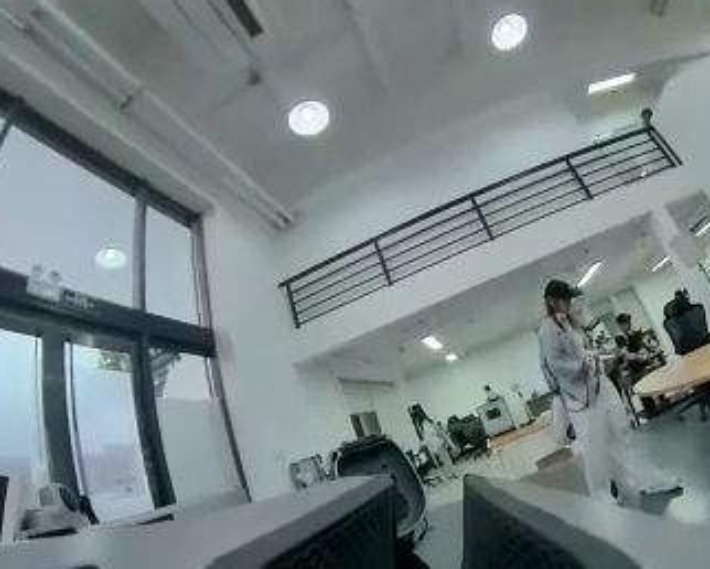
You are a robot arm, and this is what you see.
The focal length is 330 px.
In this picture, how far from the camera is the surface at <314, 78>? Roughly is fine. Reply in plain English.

The camera depth at the surface at <314, 78> is 3.9 metres.

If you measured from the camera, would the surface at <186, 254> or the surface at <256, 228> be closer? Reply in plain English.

In the comparison between the surface at <186, 254> and the surface at <256, 228>, the closer to the camera is the surface at <186, 254>.

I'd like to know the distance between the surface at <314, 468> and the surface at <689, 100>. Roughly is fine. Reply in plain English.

From the surface at <314, 468> to the surface at <689, 100> it is 5.7 metres.

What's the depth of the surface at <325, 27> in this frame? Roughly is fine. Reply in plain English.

The camera sees the surface at <325, 27> at a depth of 3.4 metres.

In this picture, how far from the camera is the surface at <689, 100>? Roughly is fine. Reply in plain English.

The estimated depth of the surface at <689, 100> from the camera is 2.1 metres.

